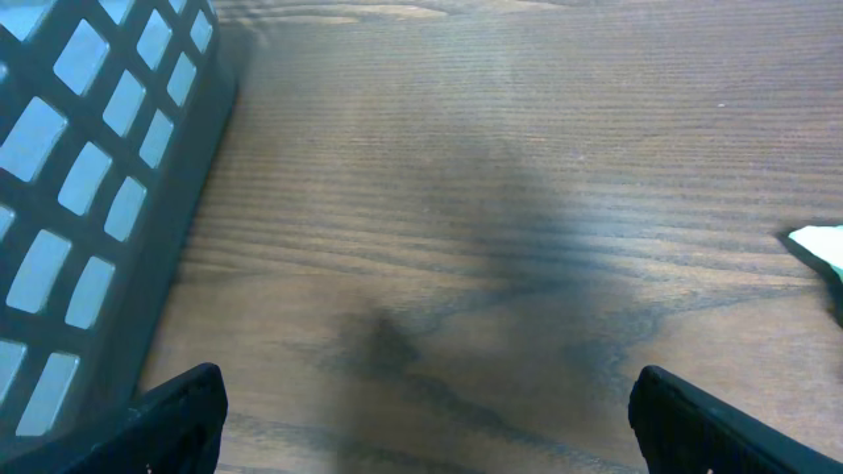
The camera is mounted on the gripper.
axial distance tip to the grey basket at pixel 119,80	4 in
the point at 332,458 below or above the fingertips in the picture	Below
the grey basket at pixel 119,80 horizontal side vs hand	Left
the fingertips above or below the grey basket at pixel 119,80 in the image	Below
